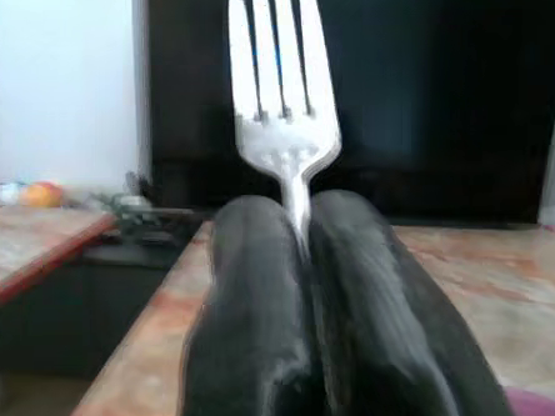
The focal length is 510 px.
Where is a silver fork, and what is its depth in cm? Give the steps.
Position in the image: (288, 129)
Edge pixels: (236, 125), (335, 111)
Span in pixels = √((335 − 236)² + (125 − 111)²) = 100 px
Actual span ≈ 2.3 cm
Distance = focal length × actual span ÷ span in pixels = 510 × 2.3 ÷ 100 = 11.7 cm
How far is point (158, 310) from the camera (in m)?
0.609
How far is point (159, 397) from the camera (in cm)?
43.2
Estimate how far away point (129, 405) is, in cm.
41.9
